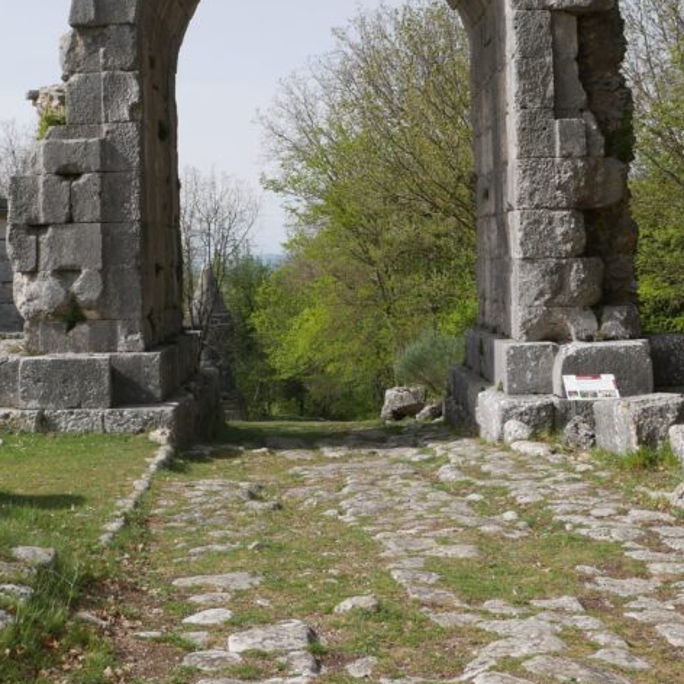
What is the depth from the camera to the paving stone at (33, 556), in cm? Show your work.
Edges: (10, 556), (57, 557)
True span across the view ≈ 21.8 cm
Span in pixels = √((57 - 10)² + (557 - 556)²) = 47 px
Focal length ≈ 1160 px
Distance = focal length · true span / span in pixels = 1160 · 21.8 / 47 = 538.0 cm
